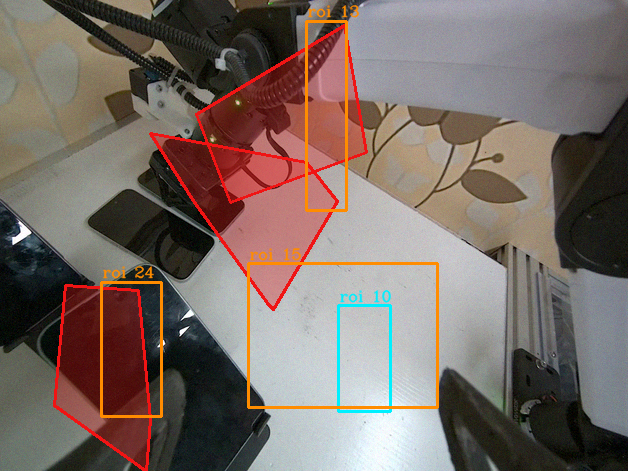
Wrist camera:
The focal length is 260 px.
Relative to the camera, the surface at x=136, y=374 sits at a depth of 16.7 centimetres.
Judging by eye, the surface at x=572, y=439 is 29.6 centimetres from the camera.
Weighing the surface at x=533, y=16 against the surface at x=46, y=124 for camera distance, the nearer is the surface at x=533, y=16.
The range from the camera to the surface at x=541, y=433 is 32.4 centimetres.
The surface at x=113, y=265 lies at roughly 32.1 centimetres from the camera.
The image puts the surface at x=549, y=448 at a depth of 31.6 centimetres.
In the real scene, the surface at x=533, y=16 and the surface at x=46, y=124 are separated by 54.4 centimetres, point to point.
